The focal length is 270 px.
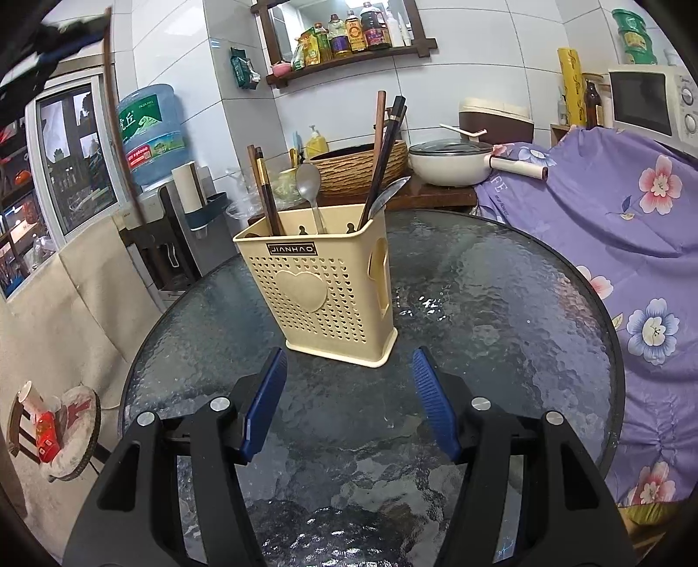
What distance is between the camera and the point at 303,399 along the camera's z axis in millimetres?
263

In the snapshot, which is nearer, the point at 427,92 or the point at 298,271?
the point at 298,271

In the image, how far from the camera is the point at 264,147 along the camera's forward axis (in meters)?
1.030

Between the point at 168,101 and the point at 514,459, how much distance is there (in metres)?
1.282

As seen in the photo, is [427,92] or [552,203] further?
[427,92]

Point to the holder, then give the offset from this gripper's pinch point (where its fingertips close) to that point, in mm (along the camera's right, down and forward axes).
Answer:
[327, 292], offset (-19, -27, 110)

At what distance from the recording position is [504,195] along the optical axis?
658mm

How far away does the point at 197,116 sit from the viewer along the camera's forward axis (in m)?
0.794

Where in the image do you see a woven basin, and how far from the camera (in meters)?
(361,168), 0.790 meters

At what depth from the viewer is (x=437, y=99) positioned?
36.35 inches

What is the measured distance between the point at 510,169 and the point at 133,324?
1496mm

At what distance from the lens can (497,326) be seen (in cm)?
28.5

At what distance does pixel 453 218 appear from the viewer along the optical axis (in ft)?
1.884

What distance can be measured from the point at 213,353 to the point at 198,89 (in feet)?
3.308

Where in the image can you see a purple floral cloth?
(632, 209)

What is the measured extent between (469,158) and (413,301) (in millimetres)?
551

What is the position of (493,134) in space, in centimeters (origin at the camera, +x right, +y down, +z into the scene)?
(51.4, -52.3, 75.0)

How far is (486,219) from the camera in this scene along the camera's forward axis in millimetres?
532

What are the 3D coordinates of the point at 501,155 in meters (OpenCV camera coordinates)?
(0.464, -0.382, 0.652)

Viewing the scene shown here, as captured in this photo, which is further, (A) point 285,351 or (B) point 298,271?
(A) point 285,351

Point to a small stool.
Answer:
[60, 431]

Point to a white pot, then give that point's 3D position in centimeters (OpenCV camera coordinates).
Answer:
[449,163], at (29.3, -34.1, 68.7)

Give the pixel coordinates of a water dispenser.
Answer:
(150, 135)
